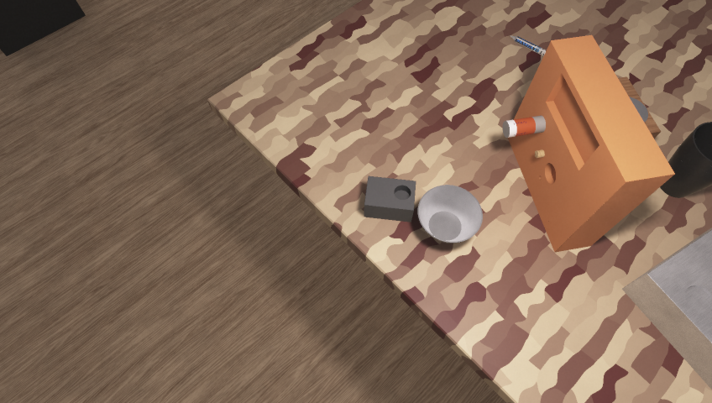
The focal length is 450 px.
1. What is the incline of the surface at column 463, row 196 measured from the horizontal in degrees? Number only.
68
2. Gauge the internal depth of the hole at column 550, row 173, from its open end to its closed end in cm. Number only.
0.9
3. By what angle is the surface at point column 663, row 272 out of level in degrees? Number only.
0
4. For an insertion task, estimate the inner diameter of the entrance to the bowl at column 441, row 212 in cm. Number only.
8.1
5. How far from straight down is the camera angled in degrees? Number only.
28
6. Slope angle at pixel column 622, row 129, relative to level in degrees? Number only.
0
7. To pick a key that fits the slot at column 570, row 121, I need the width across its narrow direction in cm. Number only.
5.1
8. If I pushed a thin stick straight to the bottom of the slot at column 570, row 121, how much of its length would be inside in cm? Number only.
1.0
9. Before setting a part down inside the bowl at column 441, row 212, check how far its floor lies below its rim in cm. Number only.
4.0
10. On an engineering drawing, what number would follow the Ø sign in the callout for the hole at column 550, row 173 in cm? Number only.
2.8
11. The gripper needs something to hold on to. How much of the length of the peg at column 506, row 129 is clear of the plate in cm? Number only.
4.8
